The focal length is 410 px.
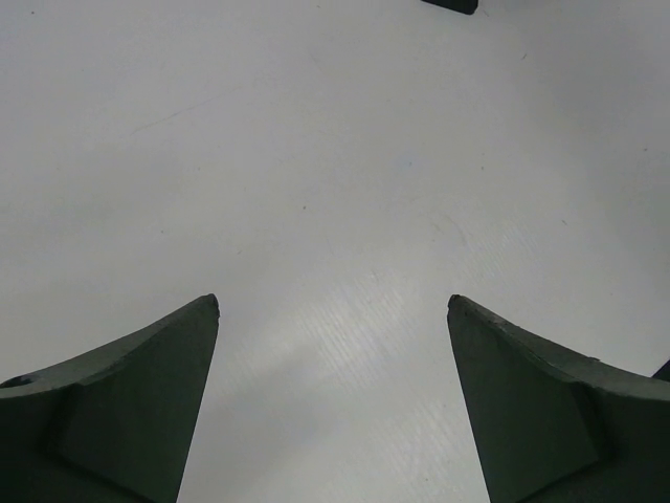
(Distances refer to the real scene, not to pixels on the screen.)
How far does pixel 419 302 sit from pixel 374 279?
4.6 cm

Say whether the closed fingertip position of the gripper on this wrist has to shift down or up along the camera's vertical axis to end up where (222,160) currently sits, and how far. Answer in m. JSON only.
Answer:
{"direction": "up", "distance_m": 0.103}

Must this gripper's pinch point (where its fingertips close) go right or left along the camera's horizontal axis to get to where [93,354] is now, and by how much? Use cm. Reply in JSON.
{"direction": "left", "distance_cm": 5.4}

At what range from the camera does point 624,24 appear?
509mm

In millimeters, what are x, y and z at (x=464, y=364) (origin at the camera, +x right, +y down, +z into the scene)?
(41, 34, 132)

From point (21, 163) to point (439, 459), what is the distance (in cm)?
41.6

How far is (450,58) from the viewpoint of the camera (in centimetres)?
44.2

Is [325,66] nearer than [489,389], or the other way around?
[489,389]

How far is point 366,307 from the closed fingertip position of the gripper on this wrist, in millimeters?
210

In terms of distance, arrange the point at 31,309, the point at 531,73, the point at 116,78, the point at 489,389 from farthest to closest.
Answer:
1. the point at 531,73
2. the point at 116,78
3. the point at 31,309
4. the point at 489,389

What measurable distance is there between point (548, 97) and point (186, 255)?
0.418 m

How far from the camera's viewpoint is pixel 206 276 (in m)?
0.335

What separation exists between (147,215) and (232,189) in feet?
0.241

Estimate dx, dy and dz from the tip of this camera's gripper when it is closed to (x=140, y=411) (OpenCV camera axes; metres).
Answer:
(-0.043, 0.017, -0.058)

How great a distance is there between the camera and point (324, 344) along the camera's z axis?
1.119 feet

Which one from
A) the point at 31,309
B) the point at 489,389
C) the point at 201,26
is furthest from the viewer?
the point at 201,26

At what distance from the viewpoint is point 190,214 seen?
34.4 cm

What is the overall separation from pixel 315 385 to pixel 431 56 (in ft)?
1.168

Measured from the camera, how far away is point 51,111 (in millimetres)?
342

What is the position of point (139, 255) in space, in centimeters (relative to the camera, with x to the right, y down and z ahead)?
(-15.8, -0.2, 32.8)

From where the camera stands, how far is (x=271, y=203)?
361 mm

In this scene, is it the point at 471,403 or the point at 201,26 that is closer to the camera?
the point at 471,403

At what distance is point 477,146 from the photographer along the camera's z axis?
1.380 ft

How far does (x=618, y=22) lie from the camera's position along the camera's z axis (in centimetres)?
50.8

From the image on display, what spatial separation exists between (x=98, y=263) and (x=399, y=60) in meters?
0.346

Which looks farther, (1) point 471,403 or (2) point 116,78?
(2) point 116,78

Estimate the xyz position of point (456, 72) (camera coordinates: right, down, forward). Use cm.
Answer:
(12.9, -19.9, 43.8)
